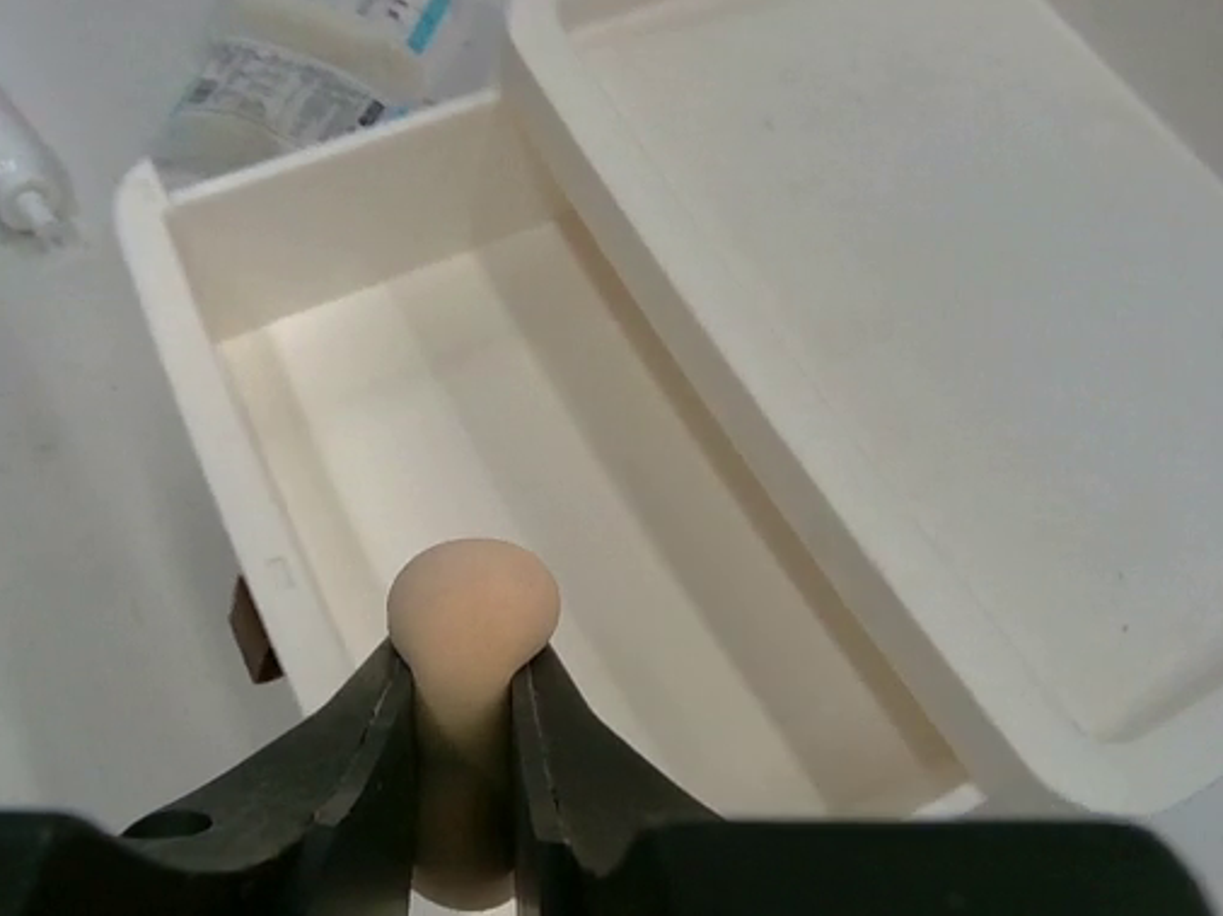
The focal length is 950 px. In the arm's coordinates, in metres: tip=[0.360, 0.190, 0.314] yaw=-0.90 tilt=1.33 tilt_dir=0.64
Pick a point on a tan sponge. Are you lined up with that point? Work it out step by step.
Tan sponge: at (470, 610)
Where the gripper would land if it went straight down: (470, 651)
Error right in the picture: about -0.001 m
Error up in the picture: about -0.003 m
Picture right, in the arm's axes = (cos(yaw), sin(yaw)) = (cos(-0.90), sin(-0.90)) = (0.622, -0.783)
Picture up, in the arm's axes = (-sin(yaw), cos(yaw)) = (0.783, 0.622)
Move = error right * picture right + error up * picture up = -0.001 * (0.622, -0.783) + (-0.003) * (0.783, 0.622) = (-0.003, -0.001) m
Target = tip + move = (0.360, 0.190) + (-0.003, -0.001) = (0.357, 0.189) m
Distance to move = sqrt((-0.003)^2 + (-0.001)^2) = 0.003 m
Lined up (within 0.02 m)? 0.003 < 0.02, so yes
